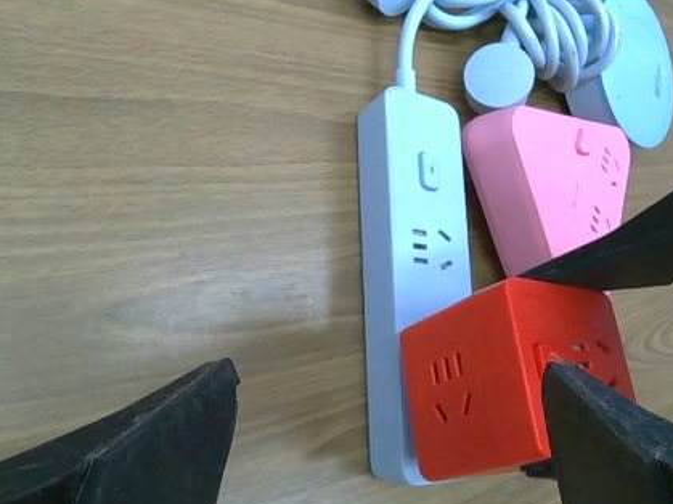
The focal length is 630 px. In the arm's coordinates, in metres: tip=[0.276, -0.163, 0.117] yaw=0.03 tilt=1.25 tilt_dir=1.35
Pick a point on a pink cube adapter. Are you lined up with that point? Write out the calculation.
Pink cube adapter: pixel (546, 182)
Spot straight below the gripper: (221, 412)
Offset right in the image ≈ 0.136 m
Offset up in the image ≈ 0.116 m
Image right, in the arm's axes = (cos(yaw), sin(yaw)) = (cos(0.03), sin(0.03)) = (1.000, 0.030)
Image up, in the arm's axes = (-sin(yaw), cos(yaw)) = (-0.030, 1.000)
Move = offset right · image right + offset up · image up = 0.136 · (1.000, 0.030) + 0.116 · (-0.030, 1.000) = (0.133, 0.120) m
New position = tip + move = (0.276, -0.163) + (0.133, 0.120) = (0.409, -0.043) m
Distance to move = √(0.133² + 0.120²) = 0.179 m
Lined up (within 0.02 m)? 0.179 ≥ 0.02, so no
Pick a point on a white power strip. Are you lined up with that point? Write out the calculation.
White power strip: pixel (413, 230)
Spot straight below the gripper: (221, 412)
Offset right in the image ≈ 0.067 m
Offset up in the image ≈ 0.080 m
Image right, in the arm's axes = (cos(yaw), sin(yaw)) = (cos(0.03), sin(0.03)) = (1.000, 0.030)
Image up, in the arm's axes = (-sin(yaw), cos(yaw)) = (-0.030, 1.000)
Move = offset right · image right + offset up · image up = 0.067 · (1.000, 0.030) + 0.080 · (-0.030, 1.000) = (0.065, 0.082) m
New position = tip + move = (0.276, -0.163) + (0.065, 0.082) = (0.341, -0.081) m
Distance to move = √(0.065² + 0.082²) = 0.105 m
Lined up (within 0.02 m)? 0.105 ≥ 0.02, so no
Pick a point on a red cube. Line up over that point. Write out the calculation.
Red cube: pixel (514, 376)
Spot straight below the gripper: (221, 412)
Offset right in the image ≈ 0.059 m
Offset up in the image ≈ 0.007 m
Image right, in the arm's axes = (cos(yaw), sin(yaw)) = (cos(0.03), sin(0.03)) = (1.000, 0.030)
Image up, in the arm's axes = (-sin(yaw), cos(yaw)) = (-0.030, 1.000)
Move = offset right · image right + offset up · image up = 0.059 · (1.000, 0.030) + 0.007 · (-0.030, 1.000) = (0.059, 0.009) m
New position = tip + move = (0.276, -0.163) + (0.059, 0.009) = (0.335, -0.154) m
Distance to move = √(0.059² + 0.009²) = 0.060 m
Already lined up (within 0.02 m)? 0.060 ≥ 0.02, so no
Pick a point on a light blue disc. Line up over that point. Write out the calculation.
Light blue disc: pixel (627, 47)
Spot straight below the gripper: (221, 412)
Offset right in the image ≈ 0.222 m
Offset up in the image ≈ 0.235 m
Image right, in the arm's axes = (cos(yaw), sin(yaw)) = (cos(0.03), sin(0.03)) = (1.000, 0.030)
Image up, in the arm's axes = (-sin(yaw), cos(yaw)) = (-0.030, 1.000)
Move = offset right · image right + offset up · image up = 0.222 · (1.000, 0.030) + 0.235 · (-0.030, 1.000) = (0.215, 0.242) m
New position = tip + move = (0.276, -0.163) + (0.215, 0.242) = (0.491, 0.079) m
Distance to move = √(0.215² + 0.242²) = 0.324 m
Already lined up (within 0.02 m)? 0.324 ≥ 0.02, so no
